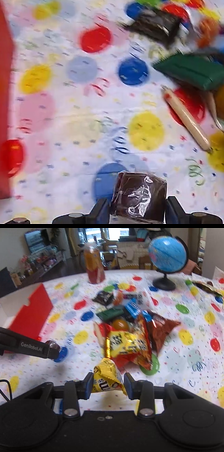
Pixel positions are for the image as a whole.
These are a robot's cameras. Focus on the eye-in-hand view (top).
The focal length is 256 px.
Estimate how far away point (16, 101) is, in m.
0.261
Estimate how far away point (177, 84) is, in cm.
29.2
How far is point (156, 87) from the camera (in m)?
0.286
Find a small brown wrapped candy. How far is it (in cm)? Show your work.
Position in the image: (139, 198)
Edge pixels: (135, 220), (145, 173)
Span in pixels = √((145 - 135)² + (220 - 173)²) = 48 px
True span ≈ 2.9 cm
Depth = focal length × true span / span in pixels = 256 × 2.9 / 48 = 15.5 cm
